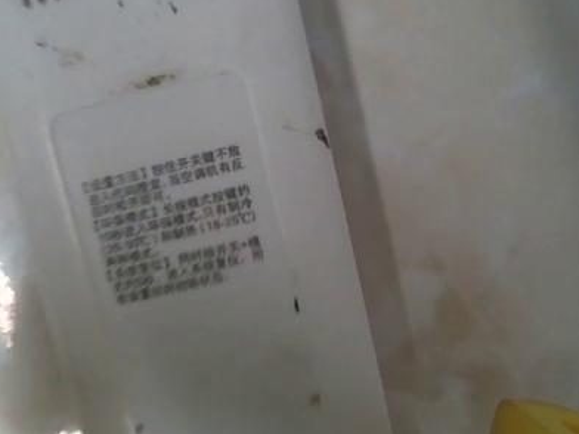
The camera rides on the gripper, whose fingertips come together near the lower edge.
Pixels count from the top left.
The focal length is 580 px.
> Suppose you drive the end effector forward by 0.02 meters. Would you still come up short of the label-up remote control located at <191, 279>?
No
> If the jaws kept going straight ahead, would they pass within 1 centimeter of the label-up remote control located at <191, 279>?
No
